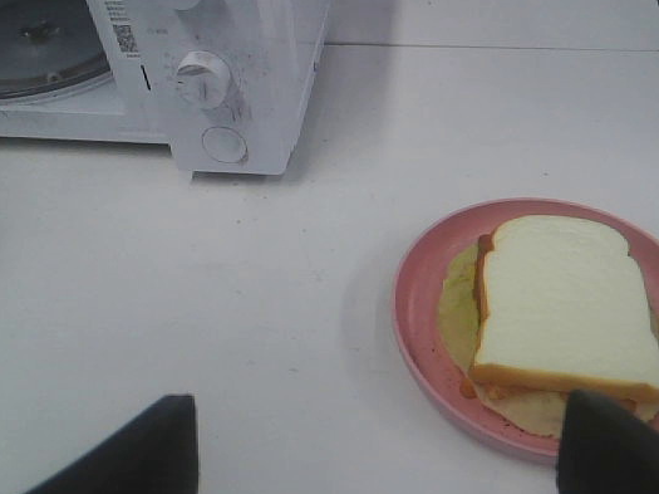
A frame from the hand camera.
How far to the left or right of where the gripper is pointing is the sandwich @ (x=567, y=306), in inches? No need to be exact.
That's 5 in right.
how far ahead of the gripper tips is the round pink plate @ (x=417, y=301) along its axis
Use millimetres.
About 309 mm along the axis.
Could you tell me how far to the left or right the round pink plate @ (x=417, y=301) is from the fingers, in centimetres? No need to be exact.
Looks like 3 cm right.
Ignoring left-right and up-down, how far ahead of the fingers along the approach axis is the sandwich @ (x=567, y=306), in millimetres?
Roughly 259 mm ahead of the tips.
